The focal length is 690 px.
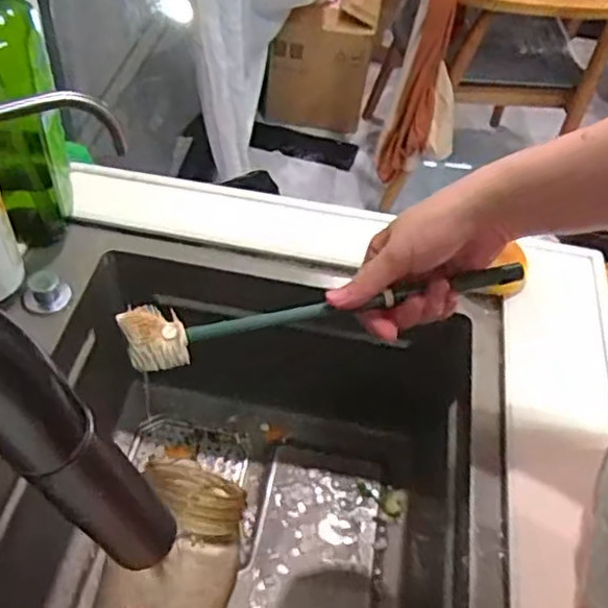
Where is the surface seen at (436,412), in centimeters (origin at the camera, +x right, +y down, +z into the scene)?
(14.9, 12.3, 79.5)

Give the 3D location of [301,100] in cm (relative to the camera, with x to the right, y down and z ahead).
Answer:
(-0.7, -57.5, 196.5)

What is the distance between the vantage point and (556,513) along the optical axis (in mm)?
516

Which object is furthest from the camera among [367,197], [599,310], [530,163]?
[367,197]

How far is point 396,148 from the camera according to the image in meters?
1.615

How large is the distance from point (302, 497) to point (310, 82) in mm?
1456

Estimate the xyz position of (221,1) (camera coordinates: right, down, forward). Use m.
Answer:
(-0.136, -0.498, 1.139)

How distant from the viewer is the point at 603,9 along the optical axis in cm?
138.7

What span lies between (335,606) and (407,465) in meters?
0.170

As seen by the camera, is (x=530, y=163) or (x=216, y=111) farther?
(x=216, y=111)

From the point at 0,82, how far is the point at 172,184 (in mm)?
203

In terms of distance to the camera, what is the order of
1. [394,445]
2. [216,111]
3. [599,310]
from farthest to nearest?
1. [216,111]
2. [394,445]
3. [599,310]

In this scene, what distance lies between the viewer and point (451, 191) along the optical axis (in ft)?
1.568

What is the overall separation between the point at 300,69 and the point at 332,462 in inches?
54.66

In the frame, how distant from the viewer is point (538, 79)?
1557 mm

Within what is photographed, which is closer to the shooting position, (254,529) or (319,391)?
(254,529)

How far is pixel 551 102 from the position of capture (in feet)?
5.203

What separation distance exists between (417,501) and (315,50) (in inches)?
56.54

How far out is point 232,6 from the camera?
1147mm

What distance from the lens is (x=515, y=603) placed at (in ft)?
1.534

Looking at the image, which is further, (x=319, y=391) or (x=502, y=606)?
(x=319, y=391)

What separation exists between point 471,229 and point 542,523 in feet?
0.722

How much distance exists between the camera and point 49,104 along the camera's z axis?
0.365 m
